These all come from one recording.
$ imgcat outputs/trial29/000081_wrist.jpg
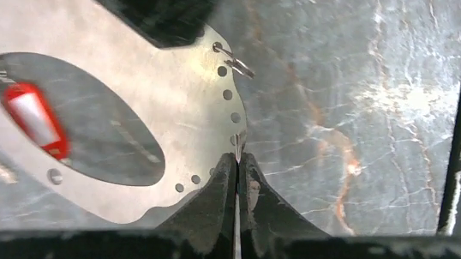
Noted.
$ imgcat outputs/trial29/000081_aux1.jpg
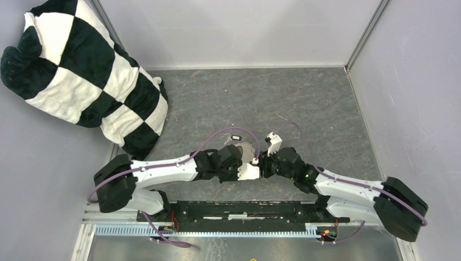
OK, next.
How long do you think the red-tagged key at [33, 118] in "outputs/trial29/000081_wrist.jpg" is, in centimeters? About 4.9 cm, I think.
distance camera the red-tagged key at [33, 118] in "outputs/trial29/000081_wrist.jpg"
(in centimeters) Estimated at 21.0 cm.
